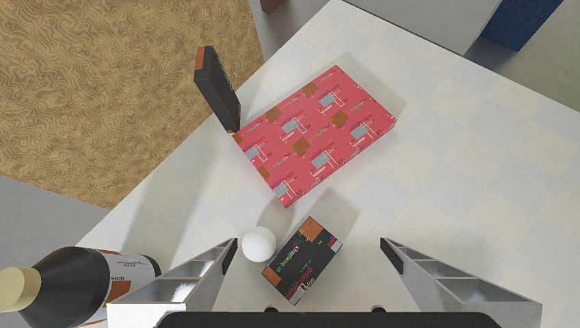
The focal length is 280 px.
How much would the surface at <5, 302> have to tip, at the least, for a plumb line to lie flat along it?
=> 90°.
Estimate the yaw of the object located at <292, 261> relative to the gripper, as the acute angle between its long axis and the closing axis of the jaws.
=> 49°.
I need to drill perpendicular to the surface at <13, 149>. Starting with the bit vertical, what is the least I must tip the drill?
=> 90°.
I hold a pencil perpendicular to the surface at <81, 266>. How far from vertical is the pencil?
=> 54°.
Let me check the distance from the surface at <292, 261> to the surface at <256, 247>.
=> 4 centimetres.
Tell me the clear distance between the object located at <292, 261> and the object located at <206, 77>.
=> 16 centimetres.
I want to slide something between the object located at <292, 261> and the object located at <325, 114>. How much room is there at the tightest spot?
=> 3 centimetres.
